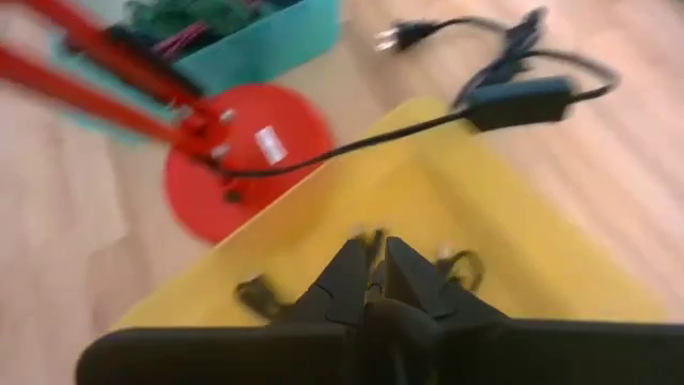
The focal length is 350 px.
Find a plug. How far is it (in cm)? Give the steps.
Position in the image: (400, 37)
Edge pixels: (375, 36), (426, 36)
Size in pixels = 426 - 375 = 51 px
Actual size ≈ 4.9 cm
Distance = focal length · actual size / size in pixels = 350 · 4.9 / 51 = 33.6 cm
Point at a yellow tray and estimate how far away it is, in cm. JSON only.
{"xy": [425, 186], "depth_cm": 26.9}
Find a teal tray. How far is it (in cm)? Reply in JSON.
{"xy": [291, 36], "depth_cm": 29.6}
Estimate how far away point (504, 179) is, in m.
0.261
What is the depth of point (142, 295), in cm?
27.4
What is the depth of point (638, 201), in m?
0.241
